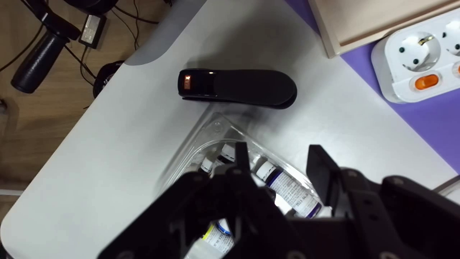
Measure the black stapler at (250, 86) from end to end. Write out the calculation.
Actual span ≈ 12.8 cm
Opposite edges: (178, 80), (297, 91)
Span in pixels = √((297 - 178)² + (91 - 80)²) = 120 px
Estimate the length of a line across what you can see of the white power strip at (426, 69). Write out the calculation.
Actual span ≈ 7.3 cm
Opposite edges: (412, 25), (435, 95)
Span in pixels = √((435 - 412)² + (95 - 25)²) = 74 px
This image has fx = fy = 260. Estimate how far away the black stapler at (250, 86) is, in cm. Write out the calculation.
Distance = focal length × actual span / span in pixels = 260 × 12.8 / 120 = 27.7 cm
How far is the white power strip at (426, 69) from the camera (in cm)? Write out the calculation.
Distance = focal length × actual span / span in pixels = 260 × 7.3 / 74 = 25.6 cm
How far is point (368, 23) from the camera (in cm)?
29.7
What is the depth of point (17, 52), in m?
1.181
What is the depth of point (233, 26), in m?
0.318
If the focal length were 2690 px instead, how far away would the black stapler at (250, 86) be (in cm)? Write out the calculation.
Distance = focal length × actual span / span in pixels = 2690 × 12.8 / 120 = 286.9 cm
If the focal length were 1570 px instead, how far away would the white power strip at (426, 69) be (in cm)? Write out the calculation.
Distance = focal length × actual span / span in pixels = 1570 × 7.3 / 74 = 154.9 cm
